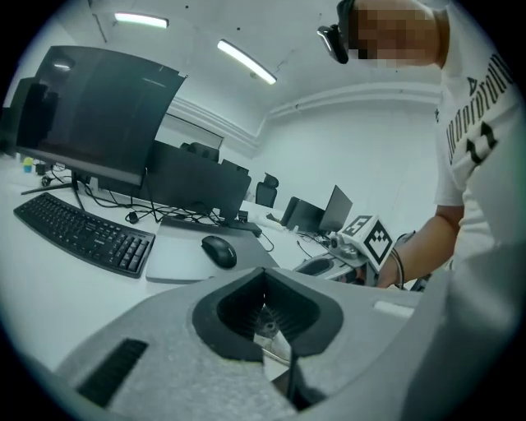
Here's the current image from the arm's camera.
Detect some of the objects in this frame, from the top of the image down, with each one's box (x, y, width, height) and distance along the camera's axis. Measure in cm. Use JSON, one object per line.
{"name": "black office chair", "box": [181, 142, 38, 21], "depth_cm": 117.1}
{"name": "black office chair", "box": [256, 174, 23, 34], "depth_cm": 174.4}
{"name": "black computer monitor", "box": [319, 186, 34, 47], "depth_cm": 101.7}
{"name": "black computer monitor", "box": [280, 197, 19, 30], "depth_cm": 87.9}
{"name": "silver laptop", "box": [146, 218, 133, 66], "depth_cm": 24.3}
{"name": "black computer mouse", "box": [201, 236, 36, 33], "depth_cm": 29.6}

